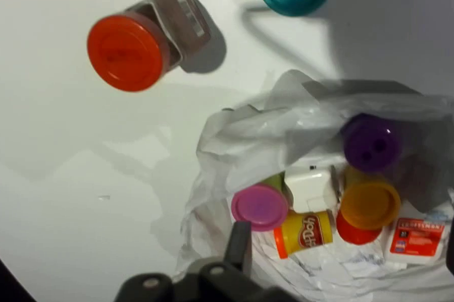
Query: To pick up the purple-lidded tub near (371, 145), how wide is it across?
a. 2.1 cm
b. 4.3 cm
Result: b
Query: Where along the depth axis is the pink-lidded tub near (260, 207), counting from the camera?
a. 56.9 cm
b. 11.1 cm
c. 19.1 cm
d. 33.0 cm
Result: d
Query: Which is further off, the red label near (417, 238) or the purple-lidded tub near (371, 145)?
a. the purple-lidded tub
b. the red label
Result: b
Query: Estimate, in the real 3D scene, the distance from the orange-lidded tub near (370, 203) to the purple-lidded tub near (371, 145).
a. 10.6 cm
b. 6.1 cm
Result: b
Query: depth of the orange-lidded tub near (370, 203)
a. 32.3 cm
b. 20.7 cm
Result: a
